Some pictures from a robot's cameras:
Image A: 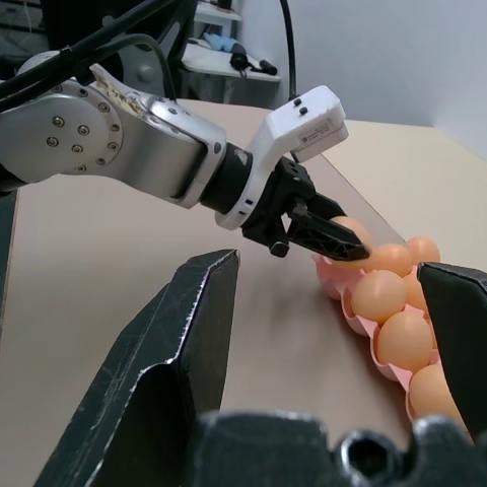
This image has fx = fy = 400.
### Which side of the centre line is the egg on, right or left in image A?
Right

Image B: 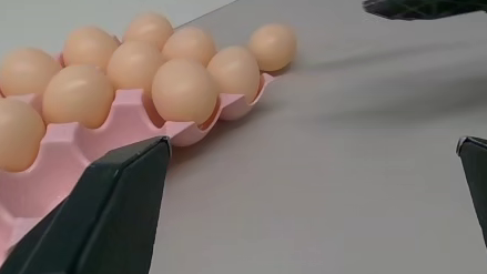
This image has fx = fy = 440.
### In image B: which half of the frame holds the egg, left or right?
Left

